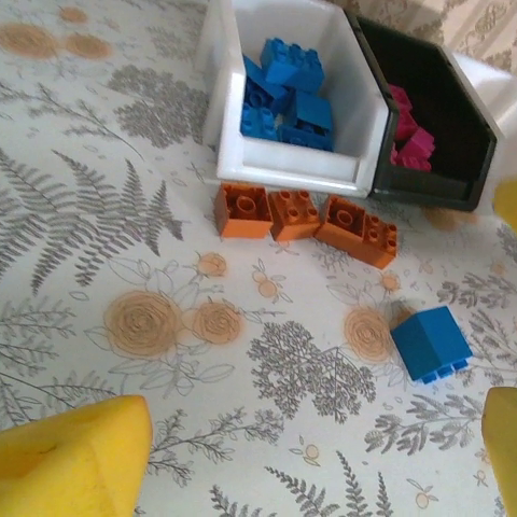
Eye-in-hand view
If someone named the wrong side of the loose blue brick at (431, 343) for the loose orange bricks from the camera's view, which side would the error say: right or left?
right
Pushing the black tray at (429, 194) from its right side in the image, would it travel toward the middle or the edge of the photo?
the middle
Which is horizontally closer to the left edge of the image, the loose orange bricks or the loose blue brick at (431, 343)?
the loose orange bricks
